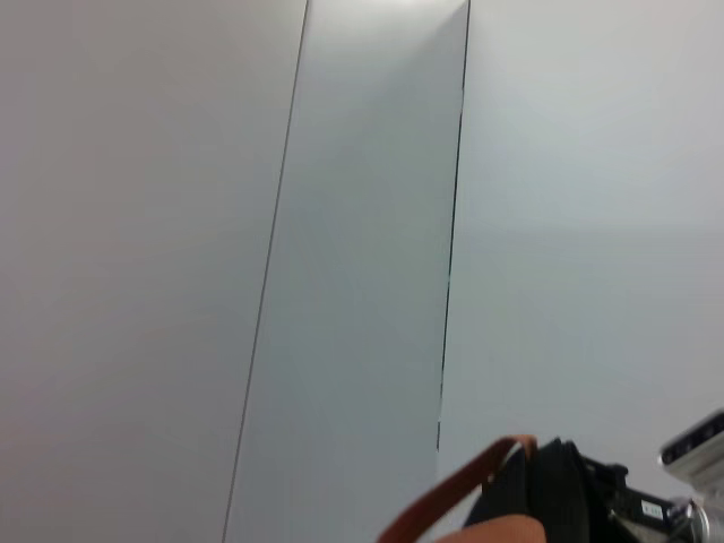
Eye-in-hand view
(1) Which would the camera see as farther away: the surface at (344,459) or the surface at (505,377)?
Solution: the surface at (505,377)
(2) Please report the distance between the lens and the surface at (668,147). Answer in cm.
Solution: 96.0 centimeters
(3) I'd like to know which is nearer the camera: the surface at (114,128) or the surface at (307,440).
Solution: the surface at (114,128)
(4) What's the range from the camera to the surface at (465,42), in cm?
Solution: 115.9 centimeters
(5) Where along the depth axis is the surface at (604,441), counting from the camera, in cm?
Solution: 88.4 centimeters
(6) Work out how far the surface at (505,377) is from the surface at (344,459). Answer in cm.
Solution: 29.9 centimeters
